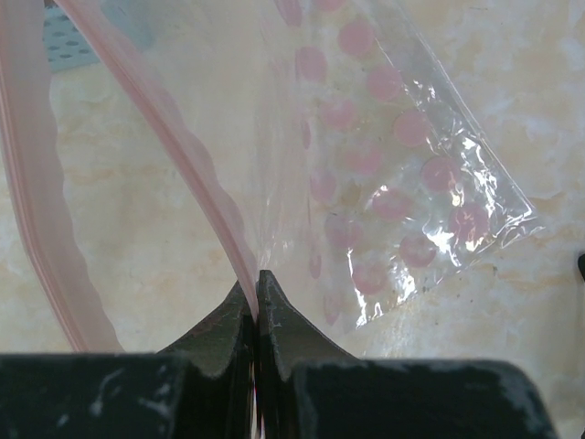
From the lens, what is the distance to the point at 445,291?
0.980ft

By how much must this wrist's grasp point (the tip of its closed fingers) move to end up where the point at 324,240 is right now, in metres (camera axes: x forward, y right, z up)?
(0.153, 0.037, 0.005)

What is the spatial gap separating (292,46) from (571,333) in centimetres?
29.4

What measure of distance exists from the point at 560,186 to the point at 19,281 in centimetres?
42.9

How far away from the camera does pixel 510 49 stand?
0.30 metres

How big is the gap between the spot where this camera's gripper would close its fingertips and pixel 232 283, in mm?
164

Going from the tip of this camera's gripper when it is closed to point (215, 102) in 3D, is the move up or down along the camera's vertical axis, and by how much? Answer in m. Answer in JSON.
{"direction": "up", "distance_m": 0.112}

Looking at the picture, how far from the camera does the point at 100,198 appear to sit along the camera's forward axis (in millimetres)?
311

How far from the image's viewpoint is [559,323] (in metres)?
0.29

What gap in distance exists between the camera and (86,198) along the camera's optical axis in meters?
0.31

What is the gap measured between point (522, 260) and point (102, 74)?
35.4 centimetres

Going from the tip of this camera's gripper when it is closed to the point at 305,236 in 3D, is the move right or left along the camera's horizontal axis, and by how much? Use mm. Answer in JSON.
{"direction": "right", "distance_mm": 23}

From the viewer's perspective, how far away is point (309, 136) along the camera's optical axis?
0.30 meters

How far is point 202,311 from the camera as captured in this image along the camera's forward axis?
0.31 meters

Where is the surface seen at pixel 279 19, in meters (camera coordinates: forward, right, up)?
(0.304, -0.011, 0.154)

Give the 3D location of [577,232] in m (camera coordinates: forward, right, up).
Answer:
(0.295, 0.205, -0.010)

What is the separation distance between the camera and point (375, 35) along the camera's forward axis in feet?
0.99

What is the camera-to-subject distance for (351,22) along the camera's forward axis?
0.993 feet

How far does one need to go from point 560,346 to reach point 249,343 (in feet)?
0.98

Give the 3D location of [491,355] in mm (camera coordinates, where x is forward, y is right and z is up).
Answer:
(297, 146, -100)

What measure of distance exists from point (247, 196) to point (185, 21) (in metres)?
0.15

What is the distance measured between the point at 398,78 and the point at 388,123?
0.03 meters
